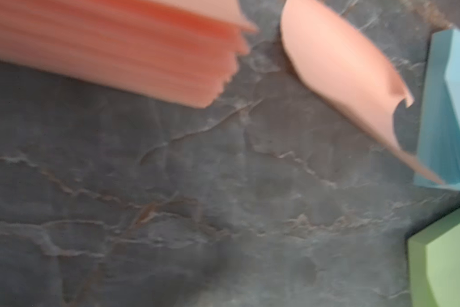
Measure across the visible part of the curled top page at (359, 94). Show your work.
Actual size ≈ 3.3 cm
Edges: (344, 114), (387, 59)
Size in pixels = √((387 − 344)² + (114 − 59)²) = 70 px
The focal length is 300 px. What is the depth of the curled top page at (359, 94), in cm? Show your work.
Distance from the camera = focal length × actual size / size in pixels = 300 × 3.3 / 70 = 14.1 cm
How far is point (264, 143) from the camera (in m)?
0.123
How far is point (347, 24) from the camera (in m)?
0.135
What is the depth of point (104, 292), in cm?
10.1
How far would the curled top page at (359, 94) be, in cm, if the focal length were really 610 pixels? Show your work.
Distance from the camera = focal length × actual size / size in pixels = 610 × 3.3 / 70 = 28.8 cm
